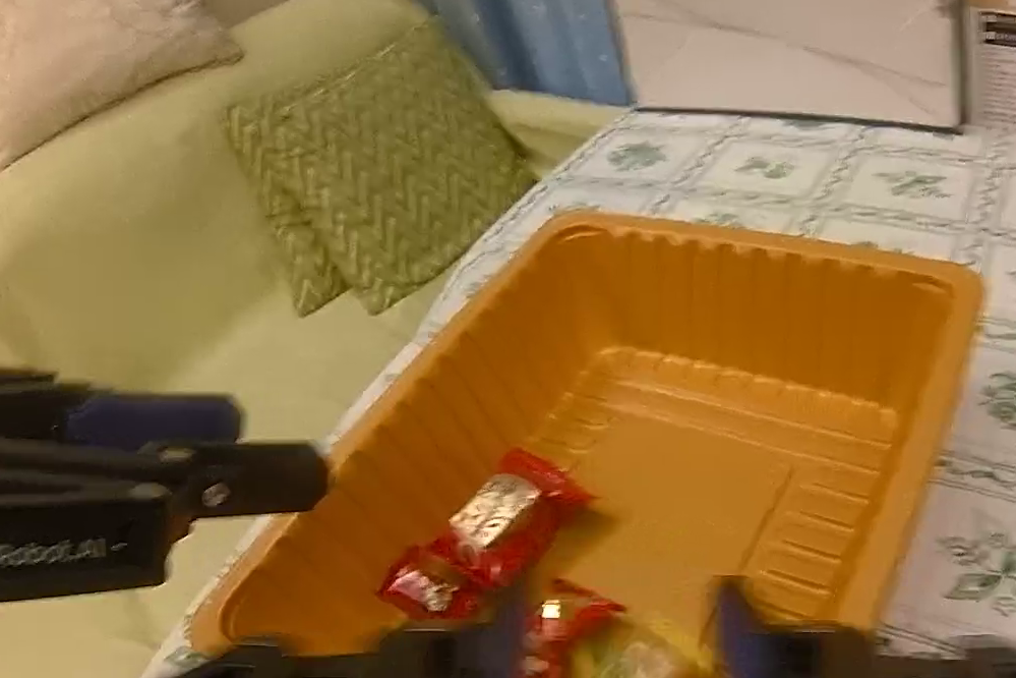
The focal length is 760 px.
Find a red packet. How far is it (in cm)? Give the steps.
Location: (501, 531)
Opposite edges: (467, 568), (557, 467)
Size in pixels = √((557 − 467)² + (568 − 467)²) = 135 px
True size ≈ 5.6 cm
Distance = focal length × true size / size in pixels = 760 × 5.6 / 135 = 31.5 cm
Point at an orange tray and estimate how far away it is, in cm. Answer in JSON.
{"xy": [751, 402], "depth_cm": 35.0}
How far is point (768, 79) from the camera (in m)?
0.532
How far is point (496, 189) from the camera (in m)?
1.204
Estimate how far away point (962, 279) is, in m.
0.282
